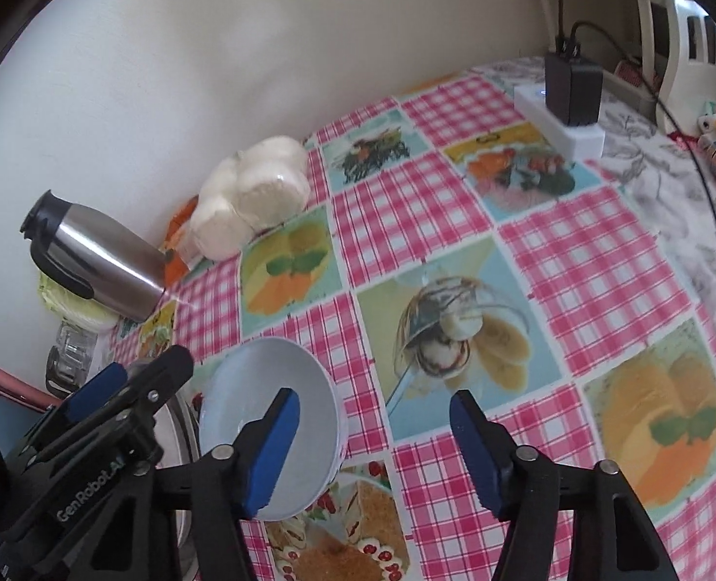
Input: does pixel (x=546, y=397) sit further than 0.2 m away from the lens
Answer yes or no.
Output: no
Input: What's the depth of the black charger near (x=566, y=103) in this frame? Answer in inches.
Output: 6.6 in
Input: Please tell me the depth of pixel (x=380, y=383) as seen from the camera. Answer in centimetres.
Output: 19.3 cm
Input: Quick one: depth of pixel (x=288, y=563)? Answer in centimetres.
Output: 15.0 cm
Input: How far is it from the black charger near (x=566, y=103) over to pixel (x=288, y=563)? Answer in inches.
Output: 17.0 in
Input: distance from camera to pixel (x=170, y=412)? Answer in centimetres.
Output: 19.4 cm
